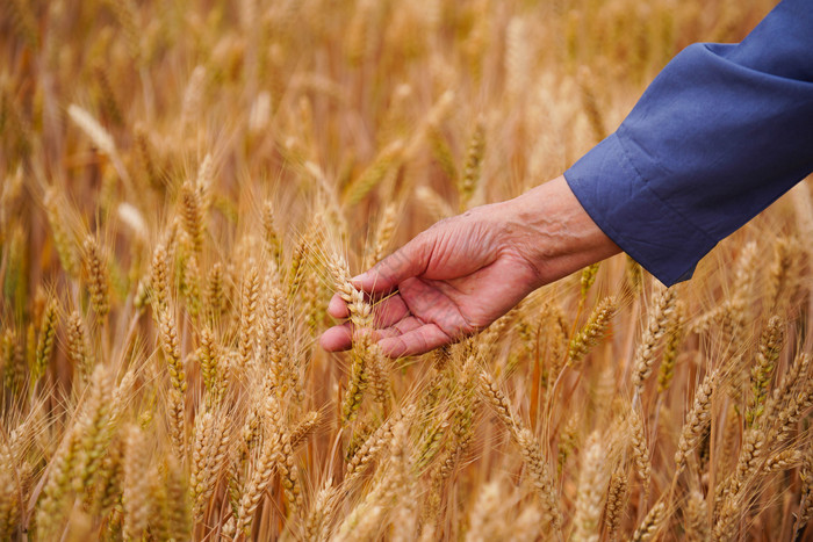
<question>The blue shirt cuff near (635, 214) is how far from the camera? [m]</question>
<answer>From the lens, the blue shirt cuff near (635, 214) is about 0.493 m away.</answer>
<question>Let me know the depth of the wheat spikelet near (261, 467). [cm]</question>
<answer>From the viewpoint of this photo, the wheat spikelet near (261, 467) is 41.8 cm away.</answer>
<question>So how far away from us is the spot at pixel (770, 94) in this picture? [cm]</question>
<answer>Measured from the camera, the spot at pixel (770, 94) is 44.6 cm away.</answer>
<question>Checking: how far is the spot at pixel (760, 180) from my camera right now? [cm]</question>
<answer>The z-distance from the camera to the spot at pixel (760, 180) is 47.4 cm.</answer>
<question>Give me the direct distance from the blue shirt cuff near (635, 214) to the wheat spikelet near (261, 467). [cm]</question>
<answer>The estimated distance from the wheat spikelet near (261, 467) to the blue shirt cuff near (635, 214) is 29.7 cm.</answer>
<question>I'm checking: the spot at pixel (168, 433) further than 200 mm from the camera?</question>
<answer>Yep.</answer>
